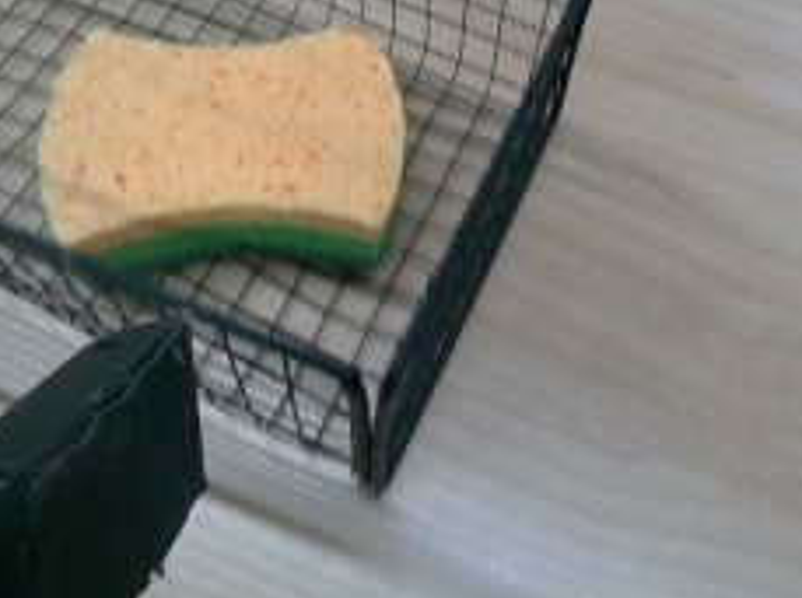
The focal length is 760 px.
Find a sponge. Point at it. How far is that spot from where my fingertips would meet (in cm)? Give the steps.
Where the fingertips would meet: at (507, 348), depth ≈ 11.2 cm
Sponge: at (218, 152), depth ≈ 21.4 cm
Forward = object depth − fingertip depth = 21.4 − 11.2 = 10.2 cm
Right of the fingertips ≈ -7.3 cm
Down from the fingertips ≈ -4.9 cm
Straight-line distance = √(forward² + right² + down²) = √(10.2² + (-7.3)² + (-4.9)²) = 13.5 cm
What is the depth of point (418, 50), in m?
0.271
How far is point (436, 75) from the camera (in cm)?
26.6
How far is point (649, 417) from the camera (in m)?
0.211
